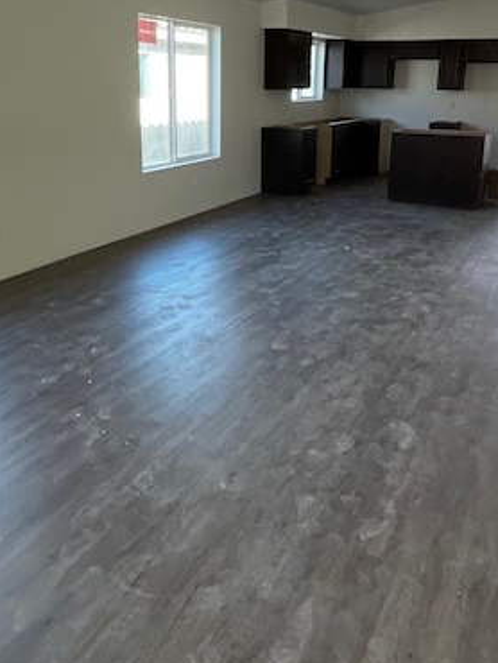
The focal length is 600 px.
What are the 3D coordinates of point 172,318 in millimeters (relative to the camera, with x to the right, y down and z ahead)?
(-506, -136, 4026)

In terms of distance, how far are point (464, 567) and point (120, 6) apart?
5.01 m

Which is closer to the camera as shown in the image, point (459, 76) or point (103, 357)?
point (103, 357)

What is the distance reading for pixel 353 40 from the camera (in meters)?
9.07

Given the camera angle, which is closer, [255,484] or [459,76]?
[255,484]

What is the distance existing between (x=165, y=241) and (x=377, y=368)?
302 cm

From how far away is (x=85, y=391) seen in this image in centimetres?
315

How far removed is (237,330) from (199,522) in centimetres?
170

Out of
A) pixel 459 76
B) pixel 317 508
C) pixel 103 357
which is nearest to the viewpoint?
pixel 317 508

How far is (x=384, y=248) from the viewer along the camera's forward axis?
5.54 metres

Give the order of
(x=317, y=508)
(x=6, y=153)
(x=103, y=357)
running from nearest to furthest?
(x=317, y=508)
(x=103, y=357)
(x=6, y=153)

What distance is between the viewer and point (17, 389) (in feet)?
10.3

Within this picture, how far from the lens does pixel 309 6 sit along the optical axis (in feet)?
24.6

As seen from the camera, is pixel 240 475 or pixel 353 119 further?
pixel 353 119

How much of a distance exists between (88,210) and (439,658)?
14.6 feet

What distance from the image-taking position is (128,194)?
18.6 ft

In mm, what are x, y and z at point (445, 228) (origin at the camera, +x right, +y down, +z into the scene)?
(2096, -1155, 6226)

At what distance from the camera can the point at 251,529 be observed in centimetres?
228

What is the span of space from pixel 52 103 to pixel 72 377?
255 centimetres

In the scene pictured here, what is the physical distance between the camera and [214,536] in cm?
224

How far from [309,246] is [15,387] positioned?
10.5 feet

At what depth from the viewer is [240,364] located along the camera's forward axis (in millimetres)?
3425

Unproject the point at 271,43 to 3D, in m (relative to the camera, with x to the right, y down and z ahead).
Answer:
(0.29, -3.72, 7.09)
